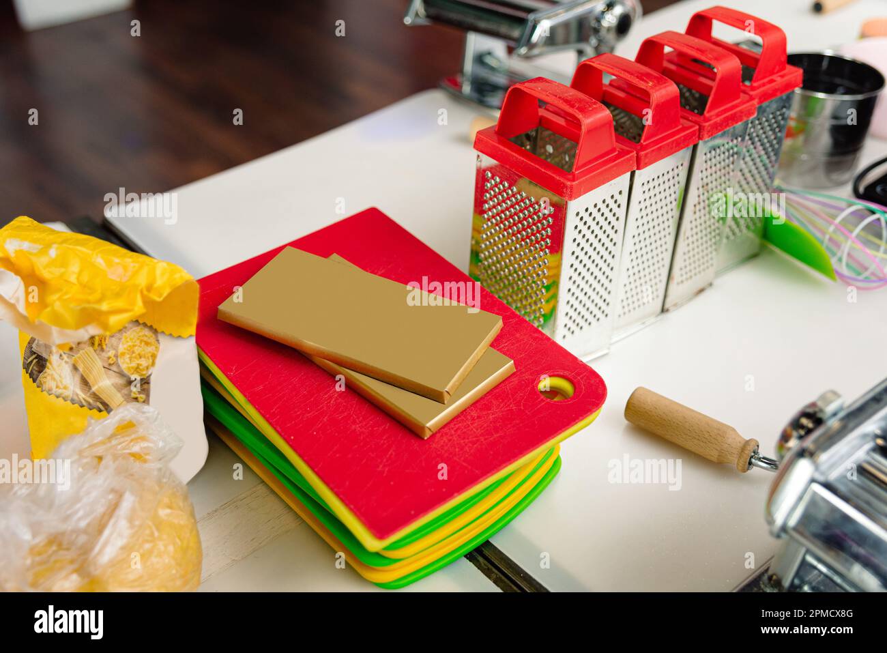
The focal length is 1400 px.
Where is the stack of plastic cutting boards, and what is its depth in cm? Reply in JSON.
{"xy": [374, 450], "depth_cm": 94.5}
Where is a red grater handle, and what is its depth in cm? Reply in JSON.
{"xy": [567, 106], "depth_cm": 102.5}
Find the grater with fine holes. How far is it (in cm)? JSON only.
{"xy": [648, 179], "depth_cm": 108.8}
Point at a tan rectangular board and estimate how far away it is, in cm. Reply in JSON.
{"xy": [362, 322], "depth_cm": 101.1}
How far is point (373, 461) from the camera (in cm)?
93.7
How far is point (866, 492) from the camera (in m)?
0.846
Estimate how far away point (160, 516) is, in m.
0.905
